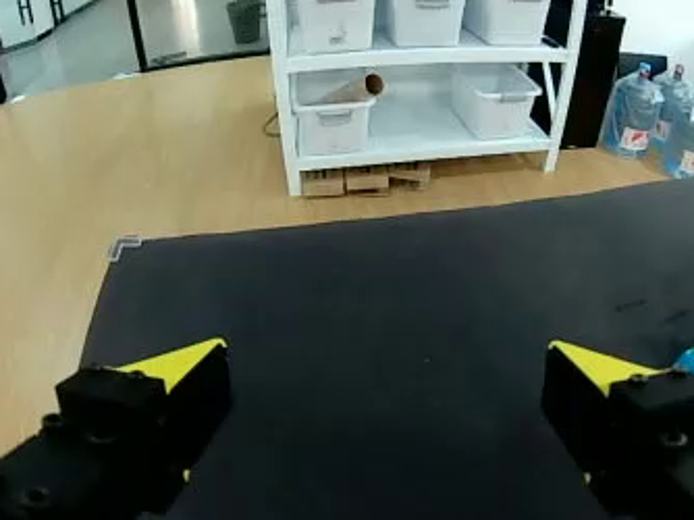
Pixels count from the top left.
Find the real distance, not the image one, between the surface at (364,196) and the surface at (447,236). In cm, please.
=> I'd say 123.8 cm.
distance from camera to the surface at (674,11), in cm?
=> About 156.7 cm.
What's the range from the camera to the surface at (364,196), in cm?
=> About 168.1 cm.
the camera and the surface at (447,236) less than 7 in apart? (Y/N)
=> N
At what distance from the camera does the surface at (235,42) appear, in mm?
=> That's 2777 mm.
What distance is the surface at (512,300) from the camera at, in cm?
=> Somewhere near 39.6 cm.
